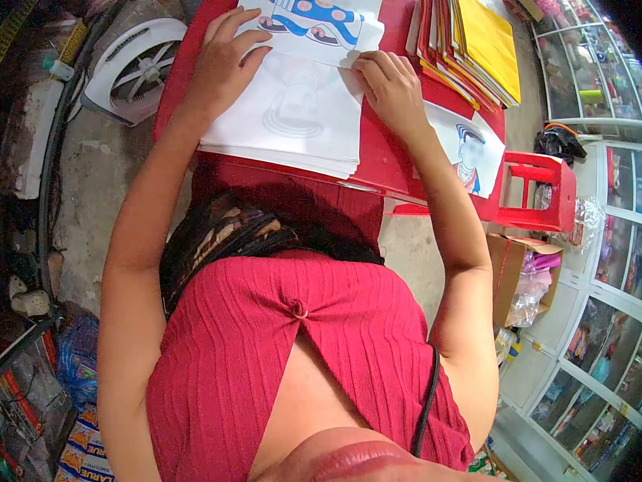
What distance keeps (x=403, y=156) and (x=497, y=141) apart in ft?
0.86

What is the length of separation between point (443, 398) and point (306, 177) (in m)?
0.34

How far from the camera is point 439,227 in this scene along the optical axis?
330 mm

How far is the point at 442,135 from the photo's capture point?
339 millimetres

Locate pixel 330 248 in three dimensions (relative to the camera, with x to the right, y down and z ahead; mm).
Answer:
(15, 13, 399)

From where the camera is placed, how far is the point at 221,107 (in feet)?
0.78

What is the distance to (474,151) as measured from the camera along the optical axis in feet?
1.13

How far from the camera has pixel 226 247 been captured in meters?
0.28

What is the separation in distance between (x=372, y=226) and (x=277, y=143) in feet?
0.74

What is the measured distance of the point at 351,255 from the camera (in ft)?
1.37

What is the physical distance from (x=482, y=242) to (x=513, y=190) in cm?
117.8

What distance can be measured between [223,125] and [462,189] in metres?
0.32

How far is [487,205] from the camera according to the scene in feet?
1.37

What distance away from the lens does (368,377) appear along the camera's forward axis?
153 millimetres

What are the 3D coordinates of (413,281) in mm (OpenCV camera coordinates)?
(401, 172, 1010)

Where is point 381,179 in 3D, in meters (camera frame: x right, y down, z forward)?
(0.090, -0.092, 0.353)

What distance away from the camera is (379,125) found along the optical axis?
1.067ft
